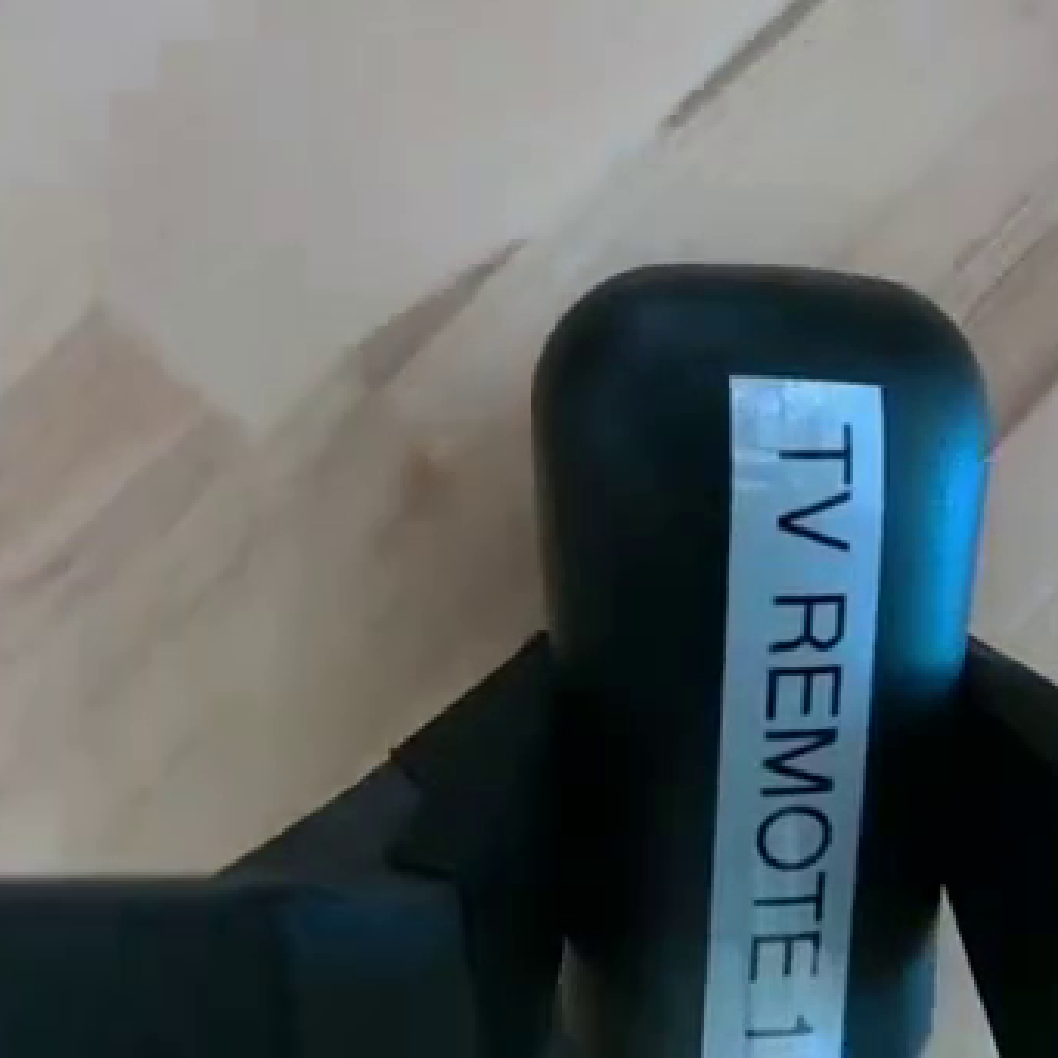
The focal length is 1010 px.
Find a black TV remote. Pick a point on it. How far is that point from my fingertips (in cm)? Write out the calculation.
Where the fingertips would meet: pixel (756, 682), depth ≈ 11.0 cm
Black TV remote: pixel (767, 563), depth ≈ 7.7 cm
Forward = object depth − fingertip depth = 7.7 − 11.0 = -3.3 cm
Right of the fingertips ≈ -0.2 cm
Down from the fingertips ≈ -1.5 cm
Straight-line distance = √(forward² + right² + down²) = √((-3.3)² + (-0.2)² + (-1.5)²) = 3.6 cm
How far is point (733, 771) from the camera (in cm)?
7.9
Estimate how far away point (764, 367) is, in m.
0.076
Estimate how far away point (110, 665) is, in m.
0.109
